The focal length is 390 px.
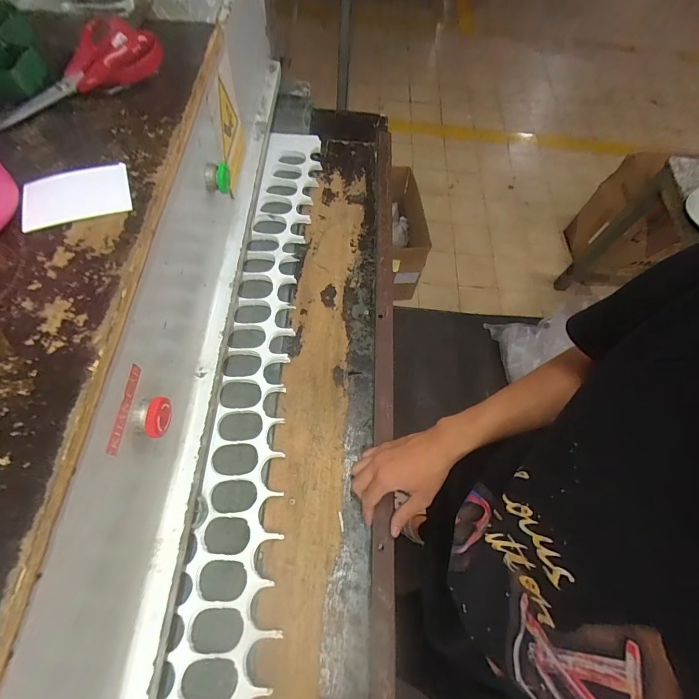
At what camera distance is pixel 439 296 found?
6.035ft

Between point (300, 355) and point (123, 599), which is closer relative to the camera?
point (123, 599)

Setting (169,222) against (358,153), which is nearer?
(169,222)

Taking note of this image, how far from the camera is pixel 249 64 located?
0.703 metres

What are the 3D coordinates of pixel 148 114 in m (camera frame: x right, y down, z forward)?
(-0.219, -0.256, 0.428)

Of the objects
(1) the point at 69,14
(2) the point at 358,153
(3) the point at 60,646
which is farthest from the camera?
(2) the point at 358,153

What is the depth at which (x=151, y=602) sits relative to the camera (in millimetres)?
421

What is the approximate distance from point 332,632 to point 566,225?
6.924 feet

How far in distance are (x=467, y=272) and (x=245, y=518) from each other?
1.698 m

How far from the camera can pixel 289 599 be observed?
0.489m

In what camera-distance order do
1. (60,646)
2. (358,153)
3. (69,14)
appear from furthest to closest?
1. (358,153)
2. (69,14)
3. (60,646)

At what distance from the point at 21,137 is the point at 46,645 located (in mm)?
525

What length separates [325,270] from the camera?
697mm

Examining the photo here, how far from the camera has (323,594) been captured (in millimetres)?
493

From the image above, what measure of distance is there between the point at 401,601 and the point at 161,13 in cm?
91.4

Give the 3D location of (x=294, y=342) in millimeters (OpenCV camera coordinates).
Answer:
(-89, -12, 635)

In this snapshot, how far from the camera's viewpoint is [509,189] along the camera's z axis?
2038 mm

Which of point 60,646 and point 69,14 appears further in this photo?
point 69,14

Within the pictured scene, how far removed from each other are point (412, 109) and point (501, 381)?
6.136ft

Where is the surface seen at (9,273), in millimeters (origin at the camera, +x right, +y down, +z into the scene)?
(-284, -64, 333)

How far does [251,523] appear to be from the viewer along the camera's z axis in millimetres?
509

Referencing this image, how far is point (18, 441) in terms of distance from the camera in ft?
0.903

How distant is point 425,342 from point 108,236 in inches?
55.37
